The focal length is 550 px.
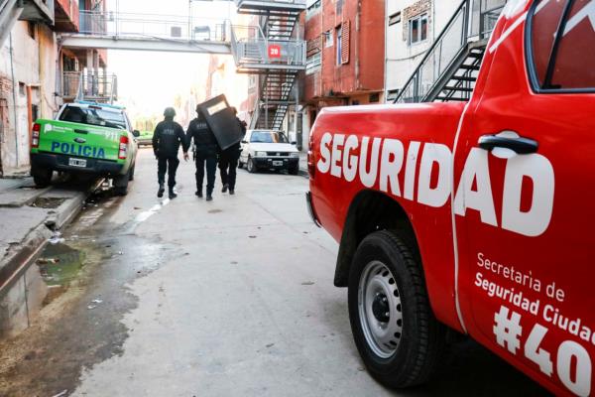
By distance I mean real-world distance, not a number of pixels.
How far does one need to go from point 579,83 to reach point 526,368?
110cm

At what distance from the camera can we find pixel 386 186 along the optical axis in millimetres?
3109

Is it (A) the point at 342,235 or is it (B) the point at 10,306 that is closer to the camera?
(A) the point at 342,235

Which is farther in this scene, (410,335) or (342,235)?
(342,235)

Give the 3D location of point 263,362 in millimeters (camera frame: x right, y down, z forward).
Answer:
(-222, 1066, 3588)

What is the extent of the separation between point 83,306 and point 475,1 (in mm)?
8518

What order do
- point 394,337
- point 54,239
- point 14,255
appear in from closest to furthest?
1. point 394,337
2. point 14,255
3. point 54,239

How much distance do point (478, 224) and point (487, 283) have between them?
25cm

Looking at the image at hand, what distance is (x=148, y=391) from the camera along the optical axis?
3217 mm

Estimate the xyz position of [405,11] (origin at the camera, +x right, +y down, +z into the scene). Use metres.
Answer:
(4.03, -7.00, 20.69)

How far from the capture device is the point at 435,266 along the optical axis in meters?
2.66

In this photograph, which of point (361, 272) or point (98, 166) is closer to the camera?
point (361, 272)

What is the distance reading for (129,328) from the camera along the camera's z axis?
422 cm

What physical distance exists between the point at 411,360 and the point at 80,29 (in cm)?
2962

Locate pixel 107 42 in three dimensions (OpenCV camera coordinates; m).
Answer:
(-9.86, -8.11, 28.69)

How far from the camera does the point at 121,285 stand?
537cm

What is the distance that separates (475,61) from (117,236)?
6.93 m

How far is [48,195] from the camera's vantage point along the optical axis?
35.2 feet

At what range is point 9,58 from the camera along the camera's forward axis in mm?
16844

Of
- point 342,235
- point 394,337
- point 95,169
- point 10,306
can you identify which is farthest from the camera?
point 95,169

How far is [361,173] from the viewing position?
345 cm

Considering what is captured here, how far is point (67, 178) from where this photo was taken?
13.7m

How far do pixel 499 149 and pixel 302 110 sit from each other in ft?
104
